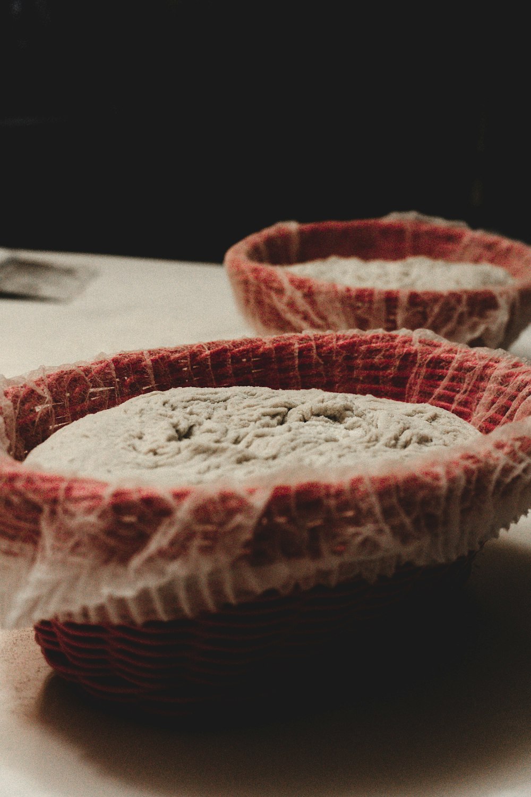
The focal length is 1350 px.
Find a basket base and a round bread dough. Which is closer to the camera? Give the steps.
Basket base: at (251, 647), depth ≈ 49.2 cm
Round bread dough: at (242, 434), depth ≈ 56.8 cm
Depths: 49.2 < 56.8
Closer to the camera: basket base
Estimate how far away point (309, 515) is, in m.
0.467
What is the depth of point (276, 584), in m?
0.471
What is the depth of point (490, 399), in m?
0.627
